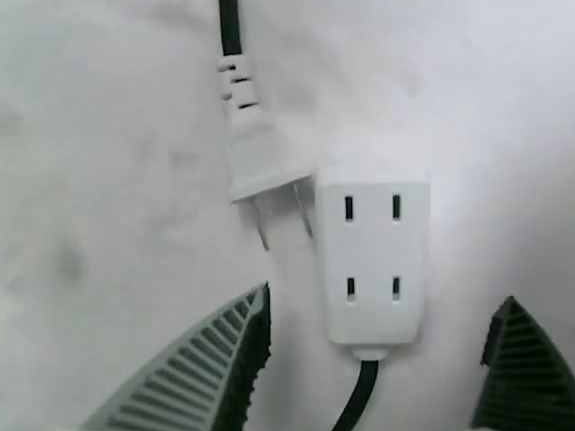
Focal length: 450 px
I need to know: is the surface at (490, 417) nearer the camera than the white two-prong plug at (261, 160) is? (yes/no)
yes

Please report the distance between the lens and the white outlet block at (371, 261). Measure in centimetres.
Roughly 12.8 centimetres.

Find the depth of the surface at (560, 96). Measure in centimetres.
12.2 centimetres or so.

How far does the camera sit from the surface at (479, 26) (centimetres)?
11.9 centimetres from the camera.

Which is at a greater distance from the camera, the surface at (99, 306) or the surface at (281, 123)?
The surface at (99, 306), by depth.

